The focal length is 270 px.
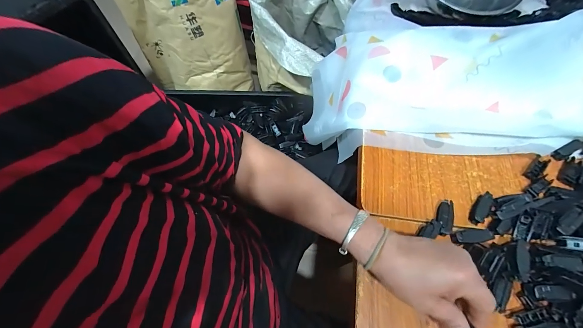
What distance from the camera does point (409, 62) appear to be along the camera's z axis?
0.449 metres

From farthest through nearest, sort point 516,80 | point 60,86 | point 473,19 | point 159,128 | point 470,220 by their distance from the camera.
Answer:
point 473,19 > point 516,80 > point 470,220 > point 159,128 > point 60,86

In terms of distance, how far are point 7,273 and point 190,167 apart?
5.33 inches

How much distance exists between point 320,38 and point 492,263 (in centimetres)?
81.1

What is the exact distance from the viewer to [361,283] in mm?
338

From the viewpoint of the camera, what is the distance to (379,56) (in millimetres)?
468

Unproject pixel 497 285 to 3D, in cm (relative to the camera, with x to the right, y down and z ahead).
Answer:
(25.1, 14.8, 32.6)

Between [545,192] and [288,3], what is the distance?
0.722 metres

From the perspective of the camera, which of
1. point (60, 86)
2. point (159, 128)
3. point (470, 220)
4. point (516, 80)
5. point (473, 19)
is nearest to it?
point (60, 86)

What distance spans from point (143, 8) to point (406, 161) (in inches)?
29.80

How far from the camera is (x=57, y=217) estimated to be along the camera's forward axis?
0.502 feet

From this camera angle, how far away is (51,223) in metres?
0.151

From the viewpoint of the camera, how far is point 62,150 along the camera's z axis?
0.506 feet

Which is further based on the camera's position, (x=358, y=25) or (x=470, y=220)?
(x=358, y=25)

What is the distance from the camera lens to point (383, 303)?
330 millimetres

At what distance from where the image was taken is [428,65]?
17.21 inches

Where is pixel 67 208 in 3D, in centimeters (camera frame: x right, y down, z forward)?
(-13.1, 2.6, 15.7)

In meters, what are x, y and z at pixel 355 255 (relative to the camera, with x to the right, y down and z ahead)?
(0.068, 0.097, 0.284)

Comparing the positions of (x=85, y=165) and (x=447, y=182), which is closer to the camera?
(x=85, y=165)

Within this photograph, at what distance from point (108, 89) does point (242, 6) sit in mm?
829

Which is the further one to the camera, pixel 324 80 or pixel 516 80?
pixel 324 80

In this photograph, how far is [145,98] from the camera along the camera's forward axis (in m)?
0.211

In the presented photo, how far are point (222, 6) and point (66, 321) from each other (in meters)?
0.799
